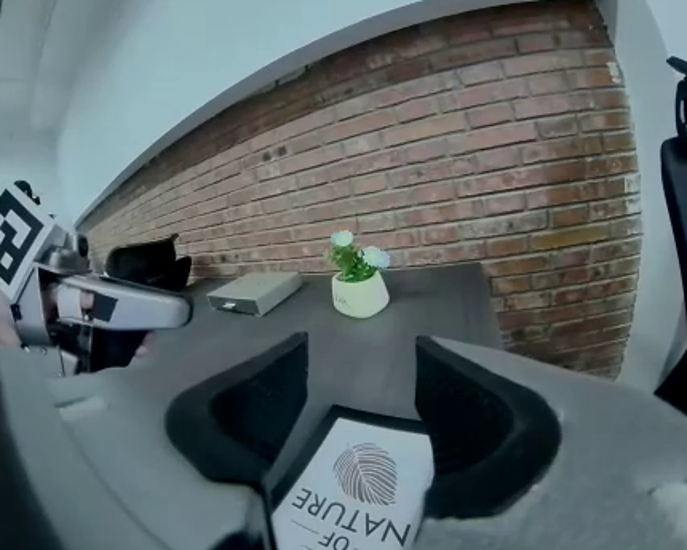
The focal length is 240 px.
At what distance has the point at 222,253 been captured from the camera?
3.345ft

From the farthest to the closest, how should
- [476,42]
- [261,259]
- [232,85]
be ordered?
1. [261,259]
2. [232,85]
3. [476,42]

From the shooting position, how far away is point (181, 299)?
189 millimetres

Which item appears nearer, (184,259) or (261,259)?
(261,259)

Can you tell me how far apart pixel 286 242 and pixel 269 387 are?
2.622 feet

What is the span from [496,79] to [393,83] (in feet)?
0.893

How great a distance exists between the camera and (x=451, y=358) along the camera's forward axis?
0.259 ft

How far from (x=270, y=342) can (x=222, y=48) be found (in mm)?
873

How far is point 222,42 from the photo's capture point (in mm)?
509

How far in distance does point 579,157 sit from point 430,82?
0.438 metres

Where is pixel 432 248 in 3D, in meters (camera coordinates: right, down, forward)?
(0.249, -0.068, 0.650)

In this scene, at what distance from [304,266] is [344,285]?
0.380 meters

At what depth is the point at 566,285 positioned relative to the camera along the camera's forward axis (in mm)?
537

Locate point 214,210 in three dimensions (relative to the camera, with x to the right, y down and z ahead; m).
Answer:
(-0.557, -0.257, 0.951)

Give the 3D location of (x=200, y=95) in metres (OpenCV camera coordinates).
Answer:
(-0.510, -0.584, 0.617)

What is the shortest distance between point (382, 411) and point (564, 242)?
0.620 m

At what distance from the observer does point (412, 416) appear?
0.270 metres

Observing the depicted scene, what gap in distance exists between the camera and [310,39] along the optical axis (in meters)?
0.418

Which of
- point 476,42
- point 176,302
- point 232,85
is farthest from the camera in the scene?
point 232,85

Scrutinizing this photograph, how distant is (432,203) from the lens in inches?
23.66

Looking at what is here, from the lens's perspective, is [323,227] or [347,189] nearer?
[347,189]

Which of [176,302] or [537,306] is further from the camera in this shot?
[537,306]

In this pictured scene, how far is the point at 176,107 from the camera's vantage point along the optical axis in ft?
2.246
